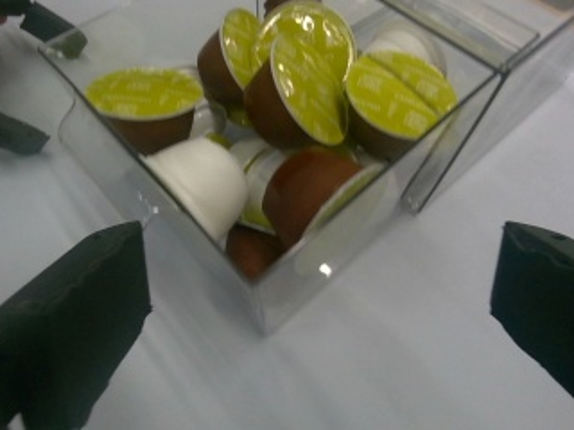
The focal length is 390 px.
I'd like to know the distance between pixel (433, 61) and pixel (522, 169). (Unit: m) Answer: 0.115 m
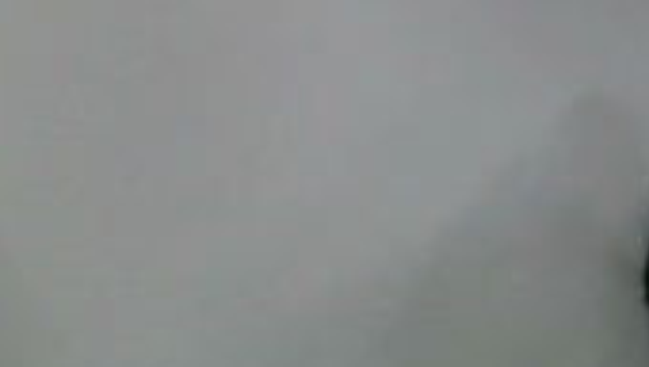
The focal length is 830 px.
I'd like to know the distance between pixel (589, 108) and pixel (639, 345). (Unit: m) Answer: 0.031 m
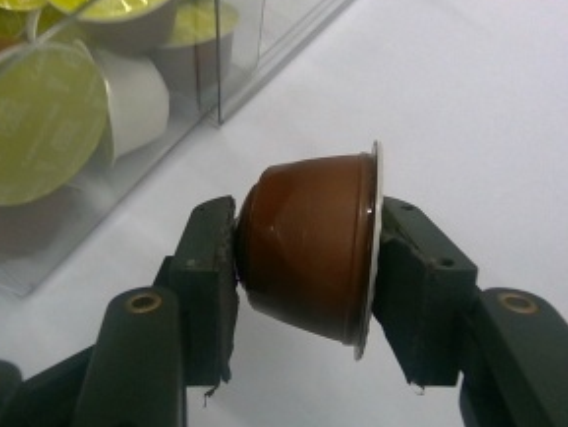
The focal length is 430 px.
I'd like to know the distance between pixel (563, 178) and pixel (519, 172). (Unit: m) Answer: 0.024 m
